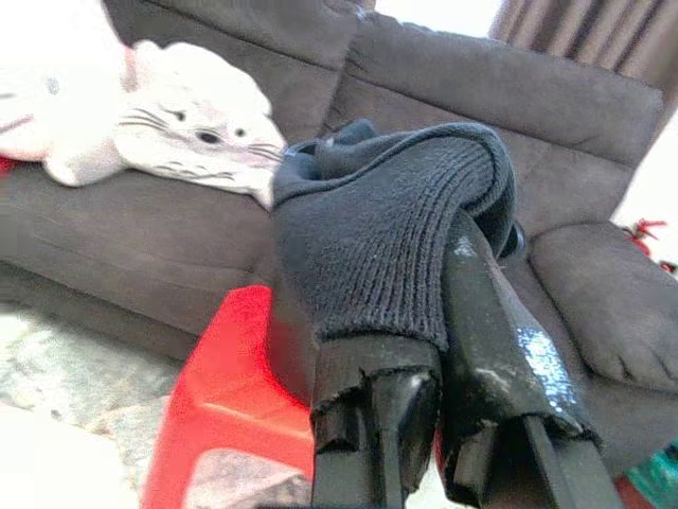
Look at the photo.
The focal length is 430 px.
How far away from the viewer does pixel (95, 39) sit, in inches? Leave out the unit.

35.5

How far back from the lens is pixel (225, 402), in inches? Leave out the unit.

20.3

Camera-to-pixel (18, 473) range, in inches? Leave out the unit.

31.2

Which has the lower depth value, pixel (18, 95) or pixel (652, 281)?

pixel (18, 95)

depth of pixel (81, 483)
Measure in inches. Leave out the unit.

31.7

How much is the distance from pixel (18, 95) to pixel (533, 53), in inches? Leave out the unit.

47.5

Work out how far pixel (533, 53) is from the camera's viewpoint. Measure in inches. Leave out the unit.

46.3

